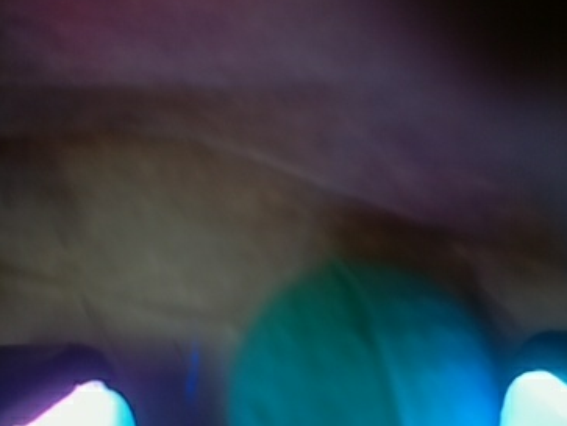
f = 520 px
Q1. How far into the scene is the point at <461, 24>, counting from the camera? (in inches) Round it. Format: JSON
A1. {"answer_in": 3}

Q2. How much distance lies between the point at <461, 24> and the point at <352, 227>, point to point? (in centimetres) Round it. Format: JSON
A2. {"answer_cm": 4}

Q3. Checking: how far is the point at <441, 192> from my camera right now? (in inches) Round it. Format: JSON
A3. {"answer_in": 4}

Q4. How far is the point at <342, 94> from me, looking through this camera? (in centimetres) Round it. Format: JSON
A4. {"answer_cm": 9}

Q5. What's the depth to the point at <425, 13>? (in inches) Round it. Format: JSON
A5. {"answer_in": 3}

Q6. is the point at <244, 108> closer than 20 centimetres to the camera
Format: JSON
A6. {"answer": true}

